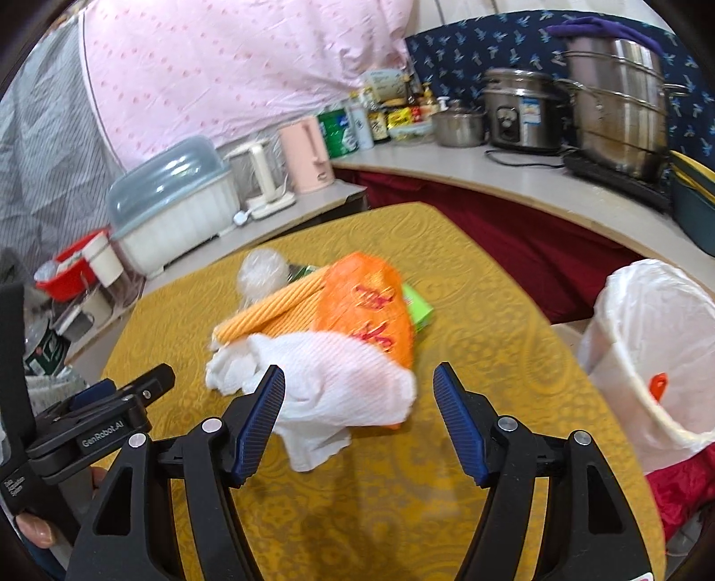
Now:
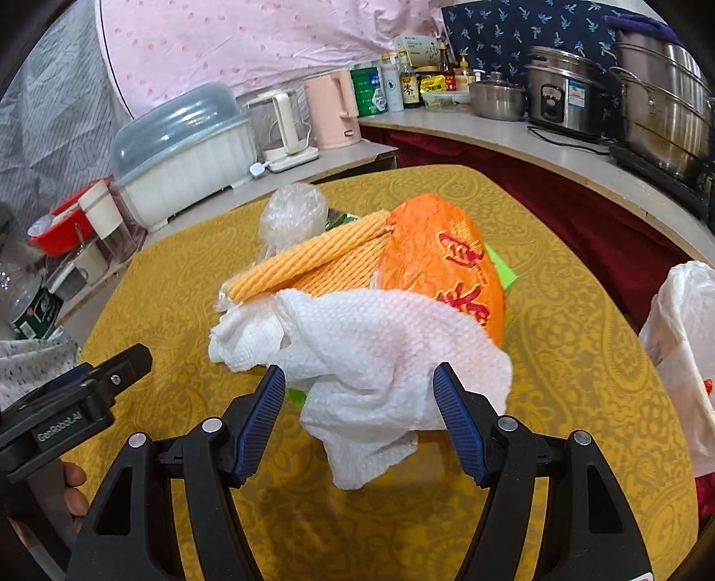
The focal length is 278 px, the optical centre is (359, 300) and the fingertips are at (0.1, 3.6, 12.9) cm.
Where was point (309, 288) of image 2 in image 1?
[275, 330]
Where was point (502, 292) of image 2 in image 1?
[410, 324]
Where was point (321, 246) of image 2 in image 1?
[279, 299]
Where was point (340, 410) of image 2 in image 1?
[286, 412]
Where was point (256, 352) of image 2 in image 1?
[239, 379]
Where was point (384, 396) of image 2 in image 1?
[313, 402]
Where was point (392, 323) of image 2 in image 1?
[319, 354]
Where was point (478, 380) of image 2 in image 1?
[381, 391]
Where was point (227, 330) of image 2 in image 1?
[218, 363]
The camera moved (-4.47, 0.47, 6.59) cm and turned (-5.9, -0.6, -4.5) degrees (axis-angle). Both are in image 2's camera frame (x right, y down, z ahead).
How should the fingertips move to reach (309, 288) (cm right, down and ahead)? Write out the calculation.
Same point in image 1: (275, 330)
Lens distortion: too large to triangulate
Depth ≈ 19.6 cm
Right of the camera = (x - centre x) * depth / focal length = (309 - 359) * 19.6 / 278 = -3.5 cm
Down from the camera = (y - centre y) * depth / focal length = (288 - 300) * 19.6 / 278 = -0.8 cm
Offset = (right, down, depth) - fingertips = (-3.5, -0.8, 19.6) - (0.1, 3.6, 12.9) = (-3.6, -4.4, 6.7) cm
Is that point where the fingertips would close? no
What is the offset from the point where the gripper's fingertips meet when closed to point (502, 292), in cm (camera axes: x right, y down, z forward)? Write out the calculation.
Same point in image 1: (410, 324)
Lens distortion: too large to triangulate
Depth ≈ 15.4 cm
Right of the camera ≈ 8.7 cm
Down from the camera ≈ -0.5 cm
Offset = (right, down, depth) - fingertips = (8.7, -0.5, 15.4) - (0.1, 3.6, 12.9) = (8.6, -4.1, 2.5) cm
Is that point where the fingertips would close? no
